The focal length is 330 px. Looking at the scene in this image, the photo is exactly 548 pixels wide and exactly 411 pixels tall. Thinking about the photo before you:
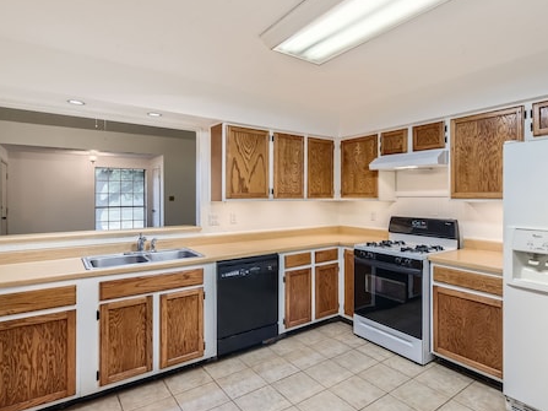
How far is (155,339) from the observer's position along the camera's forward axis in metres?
2.62

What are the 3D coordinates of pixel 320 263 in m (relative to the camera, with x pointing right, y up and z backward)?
(0.50, -0.59, -3.49)

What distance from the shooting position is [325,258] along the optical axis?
3.52 meters

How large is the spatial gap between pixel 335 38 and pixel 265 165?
1612 mm

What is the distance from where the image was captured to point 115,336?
249cm

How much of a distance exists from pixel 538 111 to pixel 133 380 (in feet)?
11.7

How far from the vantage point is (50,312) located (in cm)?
227

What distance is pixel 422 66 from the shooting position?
2.50 meters

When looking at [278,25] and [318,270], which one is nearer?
[278,25]

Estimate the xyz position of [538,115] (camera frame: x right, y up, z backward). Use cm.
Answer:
(196, 66, -227)

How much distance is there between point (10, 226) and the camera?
14.8 feet

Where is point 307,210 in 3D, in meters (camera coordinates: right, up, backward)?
(0.44, -0.05, -4.21)

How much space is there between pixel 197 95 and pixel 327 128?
1.62m

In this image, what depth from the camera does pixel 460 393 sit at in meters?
2.35

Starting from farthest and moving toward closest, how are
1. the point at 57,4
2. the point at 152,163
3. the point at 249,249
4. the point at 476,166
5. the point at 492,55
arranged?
the point at 152,163 → the point at 249,249 → the point at 476,166 → the point at 492,55 → the point at 57,4

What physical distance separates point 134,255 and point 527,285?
2945 millimetres

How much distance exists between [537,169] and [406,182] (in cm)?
164

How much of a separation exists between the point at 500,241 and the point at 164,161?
13.6 ft

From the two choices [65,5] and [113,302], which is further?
[113,302]

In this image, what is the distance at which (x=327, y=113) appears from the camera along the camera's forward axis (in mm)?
3912

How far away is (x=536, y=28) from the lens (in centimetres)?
187

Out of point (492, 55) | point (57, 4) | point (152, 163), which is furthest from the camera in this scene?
point (152, 163)

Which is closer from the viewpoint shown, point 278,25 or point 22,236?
point 278,25
